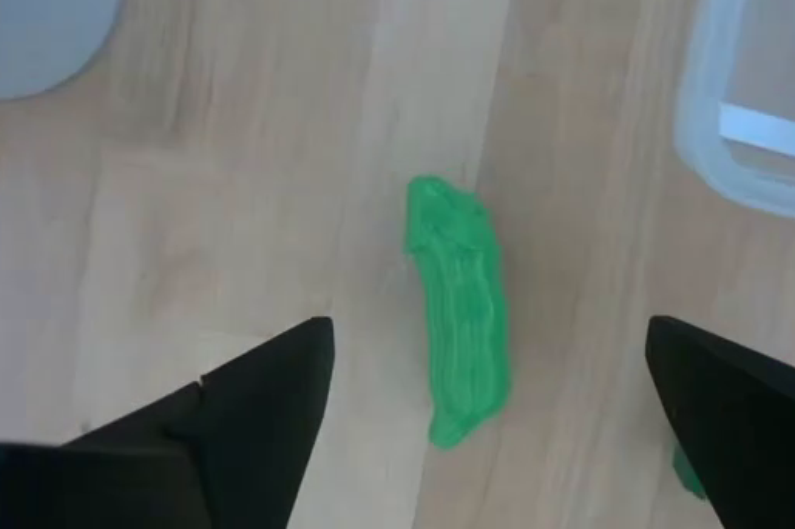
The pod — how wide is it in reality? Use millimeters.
29

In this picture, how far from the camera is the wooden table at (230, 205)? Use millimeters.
187

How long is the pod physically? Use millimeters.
94

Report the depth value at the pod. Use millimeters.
180

